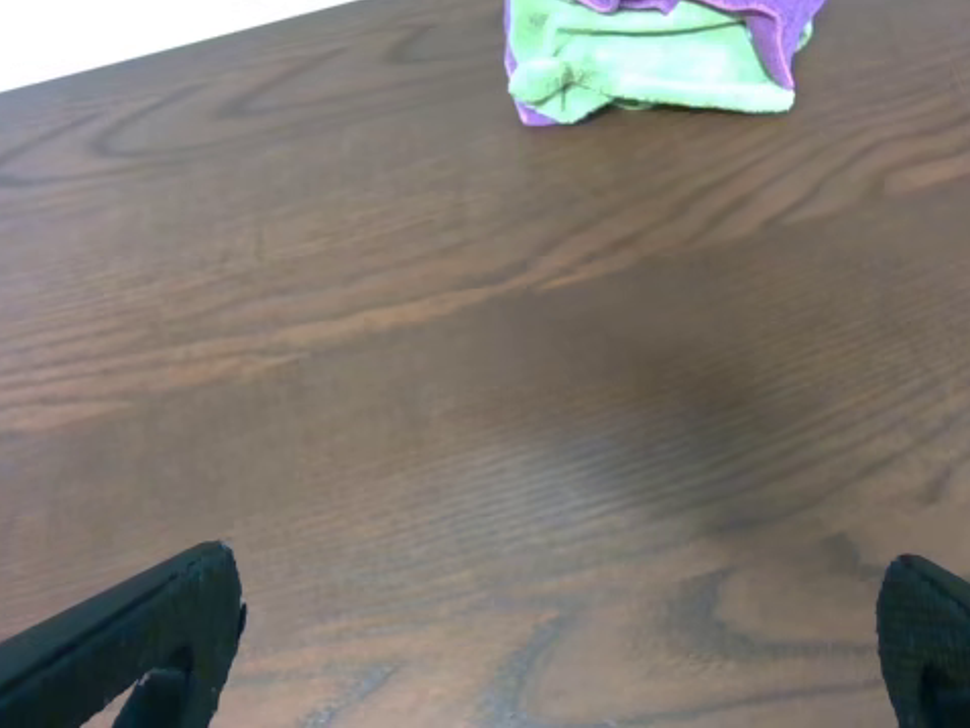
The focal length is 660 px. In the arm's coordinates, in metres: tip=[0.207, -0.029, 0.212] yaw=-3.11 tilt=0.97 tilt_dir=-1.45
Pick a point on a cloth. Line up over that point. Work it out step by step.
Cloth: pixel (629, 57)
Where the gripper would land: (617, 699)
Offset right in the image ~ 0.024 m
Offset up in the image ~ 0.355 m
Image right, in the arm's axes = (cos(yaw), sin(yaw)) = (cos(-3.11), sin(-3.11)) = (-1.000, -0.032)
Image up, in the arm's axes = (-sin(yaw), cos(yaw)) = (0.032, -1.000)
Move = offset right * image right + offset up * image up = 0.024 * (-1.000, -0.032) + 0.355 * (0.032, -1.000) = (-0.013, -0.356) m
Target = tip + move = (0.207, -0.029) + (-0.013, -0.356) = (0.194, -0.385) m
Distance to move = sqrt((-0.013)**2 + (-0.356)**2) = 0.356 m
Lined up already (within 0.02 m)? 0.356 >= 0.02, so no
